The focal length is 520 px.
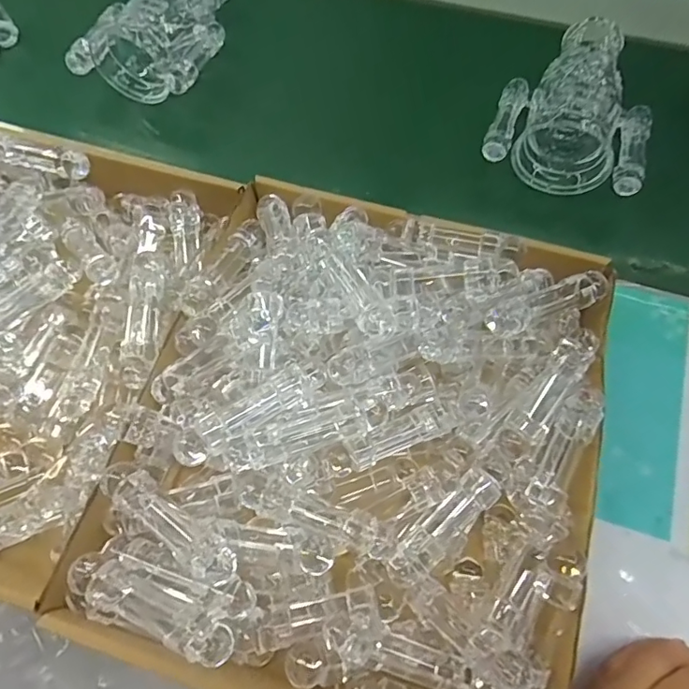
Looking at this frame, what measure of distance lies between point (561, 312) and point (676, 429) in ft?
0.367

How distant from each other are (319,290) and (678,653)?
0.971 feet

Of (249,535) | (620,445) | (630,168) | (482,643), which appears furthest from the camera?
(630,168)

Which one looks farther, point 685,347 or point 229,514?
point 685,347

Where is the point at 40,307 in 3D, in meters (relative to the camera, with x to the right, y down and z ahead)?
(-0.226, -0.028, 0.394)

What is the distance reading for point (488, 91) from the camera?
0.532 metres

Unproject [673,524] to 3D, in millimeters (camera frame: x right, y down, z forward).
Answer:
(218, 119, 342)

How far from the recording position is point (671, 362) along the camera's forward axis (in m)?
0.382

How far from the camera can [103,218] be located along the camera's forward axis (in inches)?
17.05

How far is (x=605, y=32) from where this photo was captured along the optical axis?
46.1 centimetres

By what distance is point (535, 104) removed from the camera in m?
0.451

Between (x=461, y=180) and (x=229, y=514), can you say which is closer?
(x=229, y=514)

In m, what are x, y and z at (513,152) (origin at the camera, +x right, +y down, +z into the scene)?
(0.147, -0.167, 0.445)

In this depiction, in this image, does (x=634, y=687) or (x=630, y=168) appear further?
(x=630, y=168)

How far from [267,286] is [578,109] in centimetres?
29.2

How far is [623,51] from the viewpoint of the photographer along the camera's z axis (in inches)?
18.83

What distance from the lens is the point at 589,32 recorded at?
0.466 metres

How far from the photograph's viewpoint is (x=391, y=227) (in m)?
0.375

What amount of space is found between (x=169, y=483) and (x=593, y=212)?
399mm

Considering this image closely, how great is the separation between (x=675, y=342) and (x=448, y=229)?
196 millimetres

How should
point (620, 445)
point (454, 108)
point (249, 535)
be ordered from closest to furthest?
point (249, 535) < point (620, 445) < point (454, 108)

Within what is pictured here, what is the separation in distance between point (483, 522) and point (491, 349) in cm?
11.6

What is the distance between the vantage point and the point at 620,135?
1.461ft
